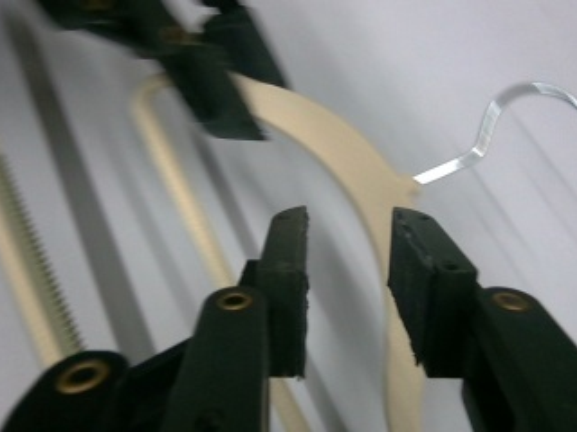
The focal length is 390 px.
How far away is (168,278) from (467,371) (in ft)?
0.419

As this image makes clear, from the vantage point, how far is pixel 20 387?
0.154 meters

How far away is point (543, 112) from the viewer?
7.89 inches

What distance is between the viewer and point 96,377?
0.207 feet

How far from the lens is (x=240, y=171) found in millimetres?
185

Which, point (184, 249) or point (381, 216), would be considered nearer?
point (381, 216)

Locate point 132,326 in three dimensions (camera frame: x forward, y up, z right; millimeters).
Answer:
(161, -44, -62)

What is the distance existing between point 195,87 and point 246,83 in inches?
0.75

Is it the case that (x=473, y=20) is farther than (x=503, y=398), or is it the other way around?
(x=473, y=20)

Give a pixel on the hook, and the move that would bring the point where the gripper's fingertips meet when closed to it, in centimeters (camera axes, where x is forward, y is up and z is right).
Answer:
(520, 90), offset (9.4, 7.5, 11.0)

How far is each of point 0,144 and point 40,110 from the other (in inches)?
0.91

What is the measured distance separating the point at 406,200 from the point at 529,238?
0.313 ft

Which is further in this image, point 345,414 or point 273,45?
point 273,45

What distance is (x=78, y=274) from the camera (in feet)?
0.552

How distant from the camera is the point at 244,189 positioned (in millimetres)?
182

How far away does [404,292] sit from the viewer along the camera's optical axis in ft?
0.285

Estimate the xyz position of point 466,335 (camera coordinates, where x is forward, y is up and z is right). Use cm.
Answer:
(7.3, -2.3, 3.4)

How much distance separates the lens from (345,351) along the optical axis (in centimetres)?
15.9
